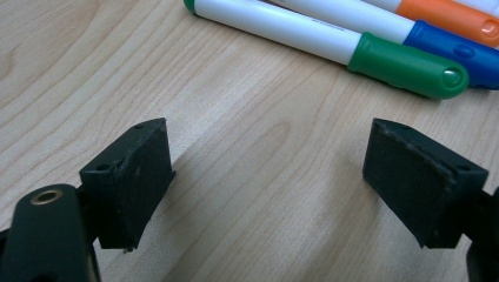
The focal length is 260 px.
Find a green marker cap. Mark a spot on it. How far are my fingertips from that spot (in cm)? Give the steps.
Where the fingertips would meet: pixel (272, 145), depth ≈ 11.2 cm
Green marker cap: pixel (414, 71), depth ≈ 10.7 cm
Ahead = object depth - fingertip depth = 10.7 - 11.2 = -0.5 cm
Right of the fingertips ≈ 6.0 cm
Down from the fingertips ≈ -3.1 cm
Straight-line distance = sqrt(ahead^2 + right^2 + down^2) = sqrt((-0.5)^2 + 6.0^2 + (-3.1)^2) = 6.8 cm
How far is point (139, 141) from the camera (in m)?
0.07
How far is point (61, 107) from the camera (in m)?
0.11
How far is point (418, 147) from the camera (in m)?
0.07
